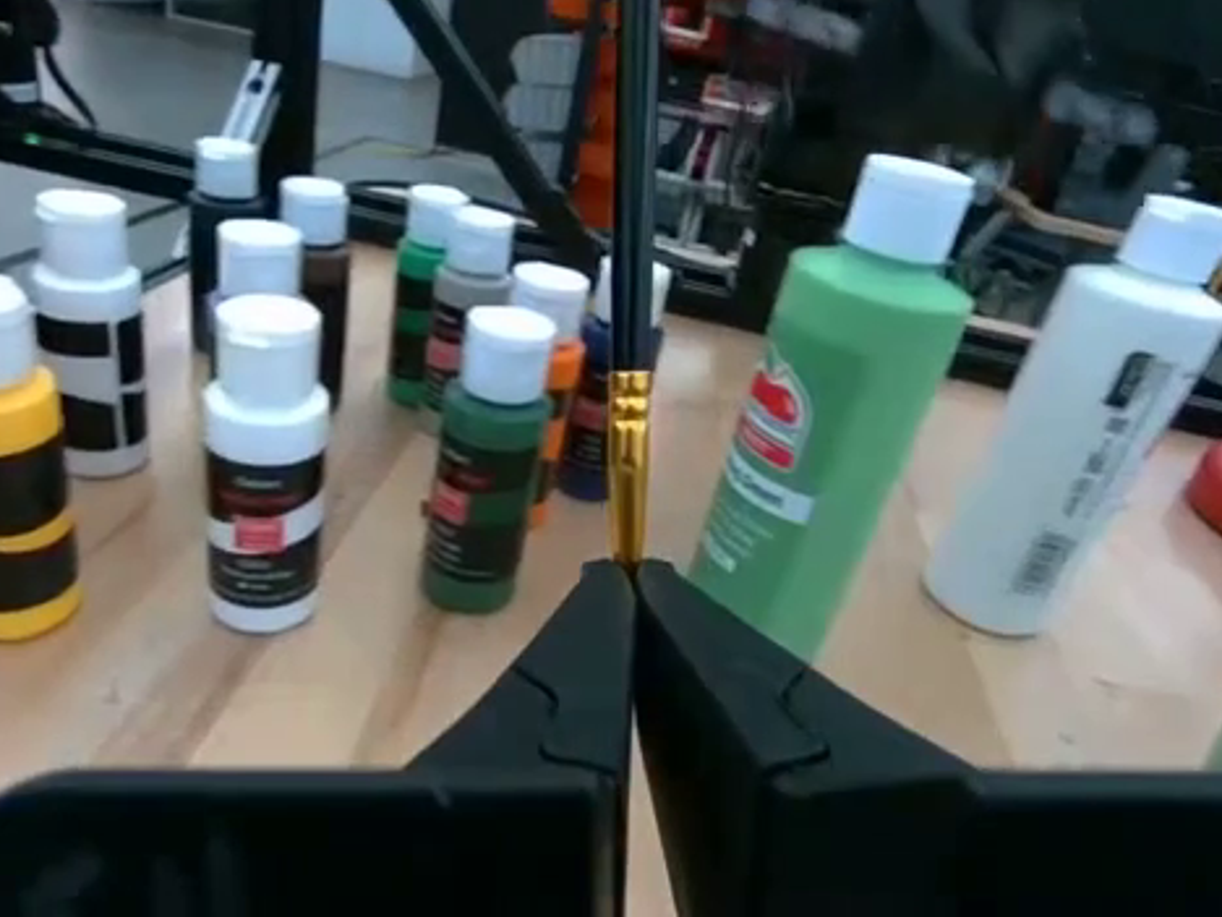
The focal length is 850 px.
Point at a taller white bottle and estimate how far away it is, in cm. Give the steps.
Pixel: (1139, 325)
Opposite edges: (968, 623), (1200, 205)
Size in the image = √((1200 - 968)² + (623 - 205)²) = 478 px
True size ≈ 16.1 cm
Distance from the camera = focal length × true size / size in the image = 850 × 16.1 / 478 = 28.6 cm
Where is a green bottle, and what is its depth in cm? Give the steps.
Pixel: (870, 312)
Opposite edges: (764, 364), (915, 431)
Size in the image = √((915 - 764)² + (431 - 364)²) = 165 px
True size ≈ 4.4 cm
Distance from the camera = focal length × true size / size in the image = 850 × 4.4 / 165 = 22.7 cm
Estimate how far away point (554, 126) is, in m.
2.416
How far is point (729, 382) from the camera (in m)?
0.499
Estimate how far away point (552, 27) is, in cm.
237.1
